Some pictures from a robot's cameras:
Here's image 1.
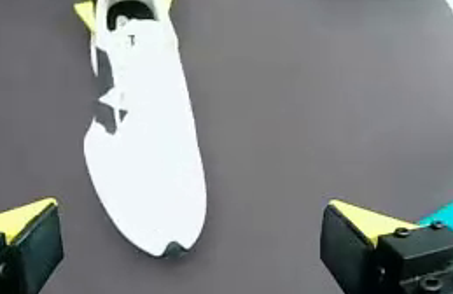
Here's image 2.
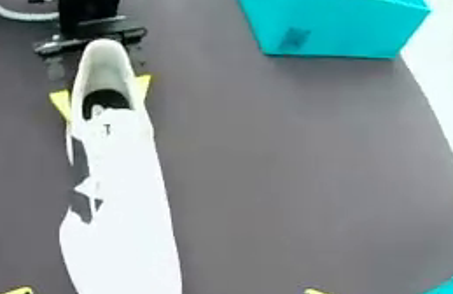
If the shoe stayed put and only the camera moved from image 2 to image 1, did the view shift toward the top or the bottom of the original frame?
the bottom
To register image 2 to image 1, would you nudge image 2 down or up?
up
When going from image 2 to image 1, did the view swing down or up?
down
